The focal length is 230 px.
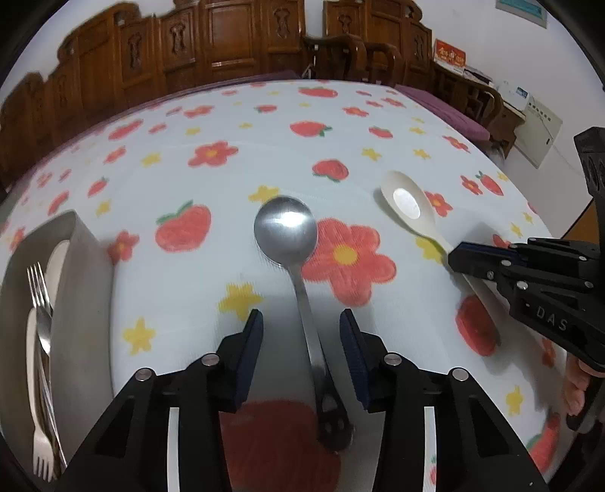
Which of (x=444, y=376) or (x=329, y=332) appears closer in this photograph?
(x=444, y=376)

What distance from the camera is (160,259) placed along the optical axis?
0.149 meters

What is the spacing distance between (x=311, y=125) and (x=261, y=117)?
7.6 centimetres

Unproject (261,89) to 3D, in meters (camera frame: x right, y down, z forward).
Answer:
(-0.081, -0.336, 0.373)

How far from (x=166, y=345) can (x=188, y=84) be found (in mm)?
1145

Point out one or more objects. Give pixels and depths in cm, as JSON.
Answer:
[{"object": "steel spoon", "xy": [286, 231], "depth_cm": 14.3}]

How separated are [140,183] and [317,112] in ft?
0.865

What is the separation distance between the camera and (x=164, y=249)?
0.153 m

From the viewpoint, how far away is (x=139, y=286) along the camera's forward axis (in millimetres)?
135

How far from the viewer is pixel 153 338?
0.384 feet

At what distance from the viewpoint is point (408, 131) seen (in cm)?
29.5

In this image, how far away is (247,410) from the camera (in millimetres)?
101

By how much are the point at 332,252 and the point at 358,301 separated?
0.129 feet

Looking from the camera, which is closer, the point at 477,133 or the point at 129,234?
the point at 129,234

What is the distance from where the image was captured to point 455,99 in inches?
33.20

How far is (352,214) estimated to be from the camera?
0.596 feet

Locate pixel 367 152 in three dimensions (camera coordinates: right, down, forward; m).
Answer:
(0.075, -0.121, 0.241)

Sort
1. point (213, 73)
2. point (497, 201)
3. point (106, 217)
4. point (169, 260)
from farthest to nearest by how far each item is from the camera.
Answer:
1. point (213, 73)
2. point (497, 201)
3. point (106, 217)
4. point (169, 260)
